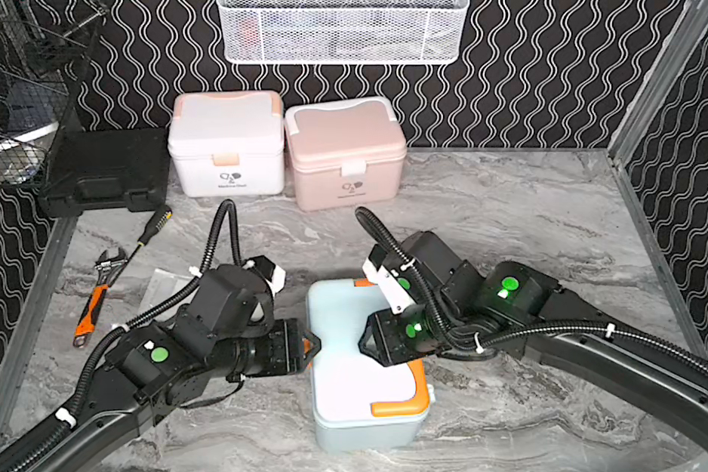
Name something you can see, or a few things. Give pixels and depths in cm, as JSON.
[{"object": "black plastic tool case", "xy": [94, 171], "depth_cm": 113.2}]
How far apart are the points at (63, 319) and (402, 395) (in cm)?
61.0
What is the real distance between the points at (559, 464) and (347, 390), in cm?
35.7
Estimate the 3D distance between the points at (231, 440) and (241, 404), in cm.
5.6
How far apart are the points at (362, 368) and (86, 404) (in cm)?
37.8
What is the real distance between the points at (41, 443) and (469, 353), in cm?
39.2
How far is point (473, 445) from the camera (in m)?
0.851
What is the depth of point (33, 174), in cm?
80.2
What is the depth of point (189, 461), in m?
0.839
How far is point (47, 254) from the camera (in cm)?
112.7
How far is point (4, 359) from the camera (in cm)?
98.3
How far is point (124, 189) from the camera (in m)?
1.090
